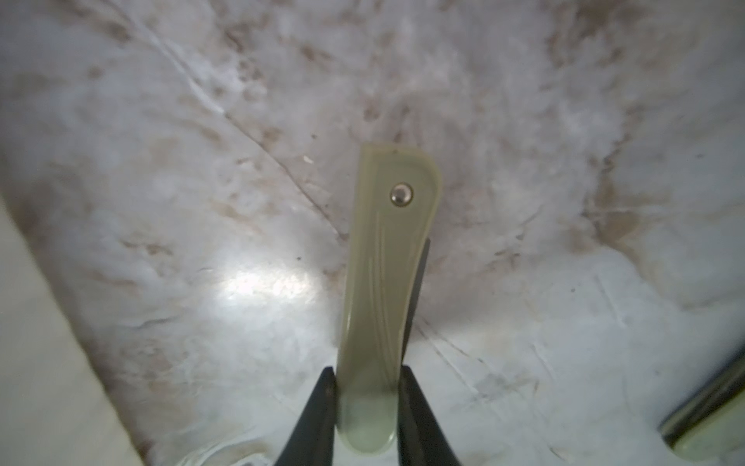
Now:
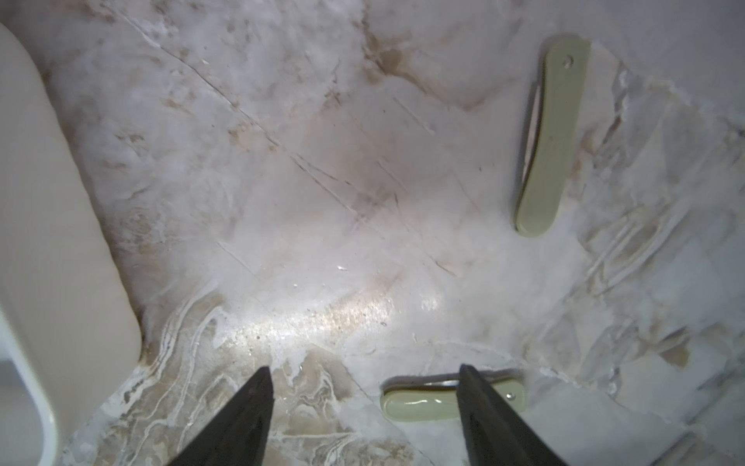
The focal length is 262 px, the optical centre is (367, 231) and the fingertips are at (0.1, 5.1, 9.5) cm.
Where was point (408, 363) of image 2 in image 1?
out of view
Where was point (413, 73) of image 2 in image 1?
[640, 250]
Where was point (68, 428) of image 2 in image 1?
out of view
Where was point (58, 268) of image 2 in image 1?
out of view
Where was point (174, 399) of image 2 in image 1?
out of view
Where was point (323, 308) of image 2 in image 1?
out of view
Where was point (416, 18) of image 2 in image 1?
[690, 177]
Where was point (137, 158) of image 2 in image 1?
[157, 278]
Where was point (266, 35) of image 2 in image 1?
[433, 140]
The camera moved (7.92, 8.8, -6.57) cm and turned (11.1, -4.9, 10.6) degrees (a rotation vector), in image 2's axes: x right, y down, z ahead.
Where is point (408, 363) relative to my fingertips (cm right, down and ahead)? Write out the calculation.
Same point in image 1: out of view, so can't triangulate
Depth: about 18.4 cm
Right of the camera: about 2.9 cm
Down from the camera: about 8.6 cm
From the fingertips = (right, down, depth) - fingertips = (2.9, 8.6, 18.4) - (0.1, 5.1, 9.5) = (2.8, 3.5, 8.9) cm
Between the fingers? no
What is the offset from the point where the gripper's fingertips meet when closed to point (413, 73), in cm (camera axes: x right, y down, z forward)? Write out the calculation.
Same point in image 1: (640, 250)
Lens distortion: small
Corrected for the turn = (640, 250) rotated by (-11.1, 4.9, -10.6) degrees = (700, 247)
Shift in x = 700 - 413 = 287 px
Pixels from centre = 700 - 367 = 333 px
Depth = (focal length * move right - pixels from centre * move ahead) / shift = (262 * 7.92 - 333 * (-6.57)) / 287 = (2075.04 - (-2187.81)) / 287 = 4262.85 / 287 = 14.9 cm
Right of the camera: about 2.6 cm
Down from the camera: about -8.4 cm
From the fingertips = (right, down, depth) - fingertips = (2.6, -8.4, 14.9) - (0.1, 5.1, 9.5) = (2.5, -13.5, 5.4) cm
Between the fingers? no
